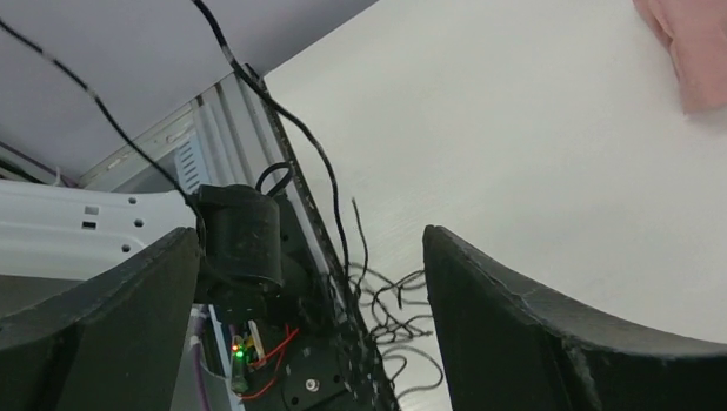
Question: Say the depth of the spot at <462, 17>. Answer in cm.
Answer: ~52.6 centimetres

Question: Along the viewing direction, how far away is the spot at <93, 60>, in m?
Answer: ~0.543 metres

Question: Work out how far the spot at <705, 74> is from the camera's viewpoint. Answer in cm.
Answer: ~37.0 centimetres

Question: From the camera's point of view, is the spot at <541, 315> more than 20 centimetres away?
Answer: No

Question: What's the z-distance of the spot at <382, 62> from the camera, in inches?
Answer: ~21.4 inches

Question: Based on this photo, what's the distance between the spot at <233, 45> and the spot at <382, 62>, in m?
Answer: ~0.197 metres

